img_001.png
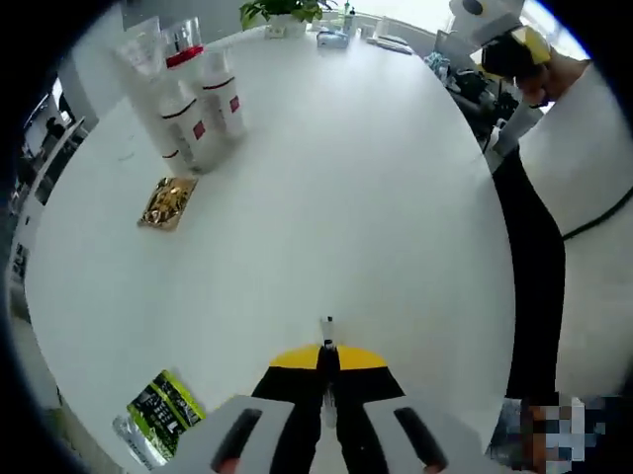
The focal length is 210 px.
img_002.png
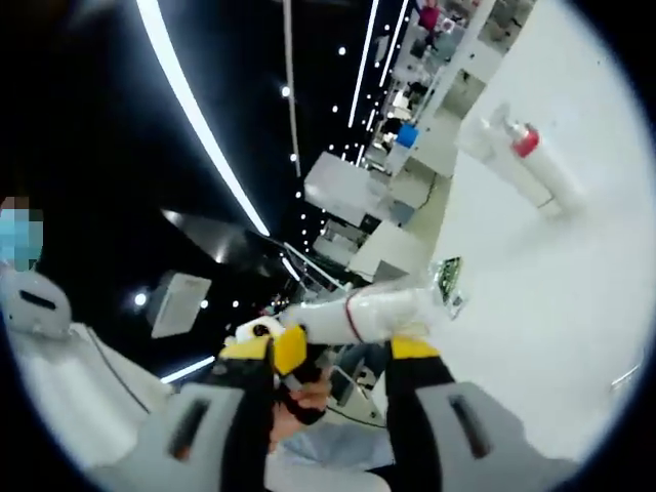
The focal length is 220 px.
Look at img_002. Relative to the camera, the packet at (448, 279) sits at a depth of 17.3 inches.
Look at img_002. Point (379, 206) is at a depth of 179.6 inches.
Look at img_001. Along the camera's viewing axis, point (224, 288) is 5.7 inches out.
